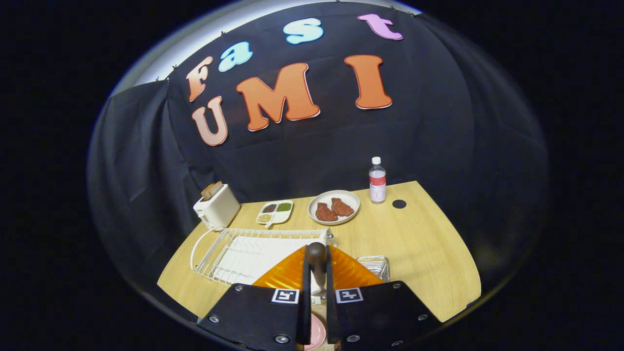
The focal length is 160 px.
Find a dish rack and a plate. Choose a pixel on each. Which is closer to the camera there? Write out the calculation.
Dish rack: pixel (245, 251), depth ≈ 44.5 cm
Plate: pixel (347, 196), depth ≈ 63.2 cm
Comparison: 44.5 < 63.2
Closer to the camera: dish rack
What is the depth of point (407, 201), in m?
0.526
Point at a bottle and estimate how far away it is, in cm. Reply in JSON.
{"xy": [378, 172], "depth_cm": 51.2}
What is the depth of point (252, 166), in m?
0.770
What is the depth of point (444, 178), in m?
0.625
